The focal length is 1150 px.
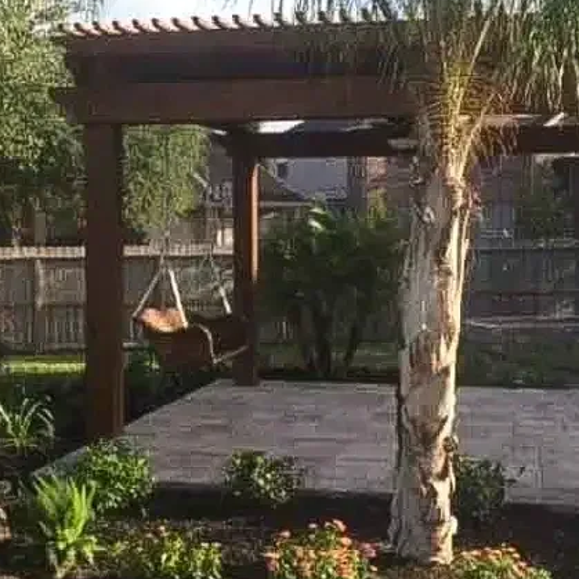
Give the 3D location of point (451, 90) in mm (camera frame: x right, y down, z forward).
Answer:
(617, -759, 4413)

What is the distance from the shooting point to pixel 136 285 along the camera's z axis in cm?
1595

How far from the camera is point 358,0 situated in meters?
4.33

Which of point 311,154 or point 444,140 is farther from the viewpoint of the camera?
point 311,154

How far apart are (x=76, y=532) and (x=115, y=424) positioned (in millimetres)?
2365

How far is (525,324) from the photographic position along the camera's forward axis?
16.4 m

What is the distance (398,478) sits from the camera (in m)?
4.69

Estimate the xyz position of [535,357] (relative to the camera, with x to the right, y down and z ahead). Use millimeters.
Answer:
(3031, 835, 14240)

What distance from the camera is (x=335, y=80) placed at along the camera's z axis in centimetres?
620

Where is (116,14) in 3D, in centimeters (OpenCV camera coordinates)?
(-97, -155, 650)

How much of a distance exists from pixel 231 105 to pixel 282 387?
447cm

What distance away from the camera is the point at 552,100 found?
5233 mm

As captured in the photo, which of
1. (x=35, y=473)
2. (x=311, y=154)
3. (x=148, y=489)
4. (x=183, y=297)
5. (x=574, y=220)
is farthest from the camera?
(x=574, y=220)

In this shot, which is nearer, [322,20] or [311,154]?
[322,20]

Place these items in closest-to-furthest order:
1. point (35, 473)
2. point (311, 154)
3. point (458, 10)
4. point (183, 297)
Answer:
point (458, 10), point (35, 473), point (311, 154), point (183, 297)

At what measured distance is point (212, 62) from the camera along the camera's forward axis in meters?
6.55

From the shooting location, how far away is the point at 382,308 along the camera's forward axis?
11619 mm

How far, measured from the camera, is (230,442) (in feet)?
25.0

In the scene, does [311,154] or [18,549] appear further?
[311,154]

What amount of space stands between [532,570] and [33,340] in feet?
38.9

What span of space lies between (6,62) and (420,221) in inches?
421

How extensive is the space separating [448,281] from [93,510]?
1.95m

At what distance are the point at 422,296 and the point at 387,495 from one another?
1.77 meters
